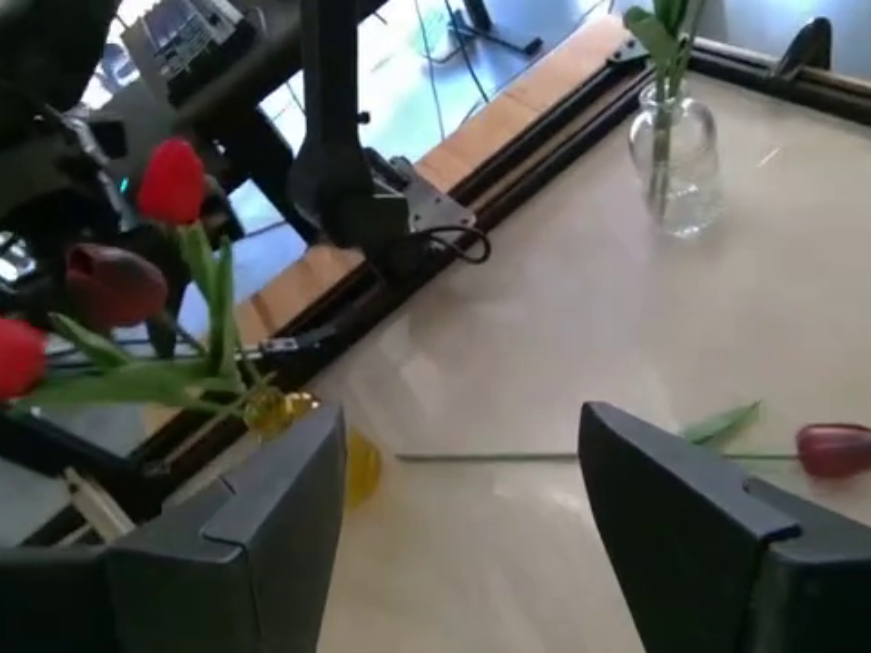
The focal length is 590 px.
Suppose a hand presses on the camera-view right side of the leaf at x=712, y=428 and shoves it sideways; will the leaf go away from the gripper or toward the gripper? toward the gripper
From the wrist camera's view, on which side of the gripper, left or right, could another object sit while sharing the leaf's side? right
